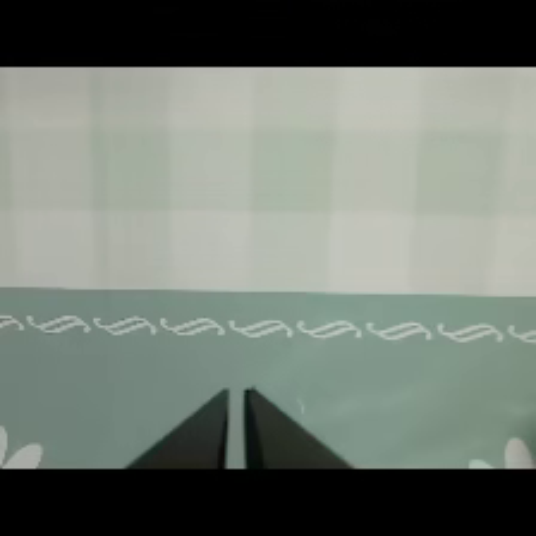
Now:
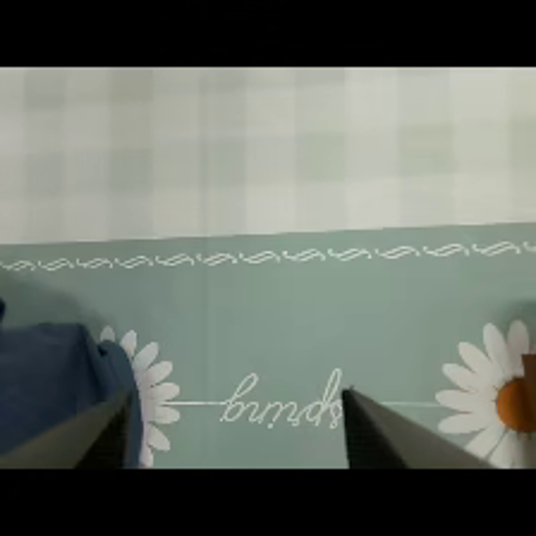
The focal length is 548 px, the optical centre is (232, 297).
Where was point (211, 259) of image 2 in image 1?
[119, 325]
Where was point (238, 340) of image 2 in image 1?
hidden
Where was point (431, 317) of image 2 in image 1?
[434, 424]
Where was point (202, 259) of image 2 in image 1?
[102, 324]
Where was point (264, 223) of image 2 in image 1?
[199, 275]
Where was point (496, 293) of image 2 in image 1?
[526, 396]
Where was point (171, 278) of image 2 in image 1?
[54, 352]
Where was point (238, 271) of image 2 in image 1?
[158, 346]
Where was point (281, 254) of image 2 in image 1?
[224, 324]
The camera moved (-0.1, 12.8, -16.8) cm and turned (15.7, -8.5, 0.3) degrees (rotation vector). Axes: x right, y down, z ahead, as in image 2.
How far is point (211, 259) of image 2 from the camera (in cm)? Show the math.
Match in image 1: (119, 325)
Lens distortion: small
With the camera's turn undone = (119, 325) rotated by (-15.7, 8.5, -0.3) degrees = (199, 480)
Shift in y = 480 − 259 = 221 px
Pixels from centre = 480 − 297 = 183 px
Depth = (focal length × move down − pixels from centre × move ahead) ÷ shift = (548 × 12.8 − 183 × (-16.8)) ÷ 221 = (7014.4 − (-3074.4)) ÷ 221 = 10088.8 ÷ 221 = 45.7 cm
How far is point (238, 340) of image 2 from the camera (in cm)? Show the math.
Match in image 1: hidden, so can't triangulate
Estimated depth ≈ 44.2 cm
